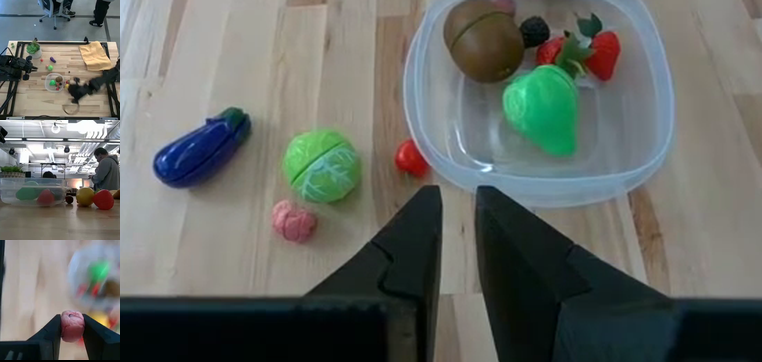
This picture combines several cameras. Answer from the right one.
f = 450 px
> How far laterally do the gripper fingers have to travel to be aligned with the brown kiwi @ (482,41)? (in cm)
The left/right gap between the gripper fingers and the brown kiwi @ (482,41) measures 3.1 centimetres to the right.
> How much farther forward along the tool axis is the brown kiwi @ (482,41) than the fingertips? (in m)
Counting only the direction the gripper points, the brown kiwi @ (482,41) is ahead of the jaw tips by 0.230 metres.
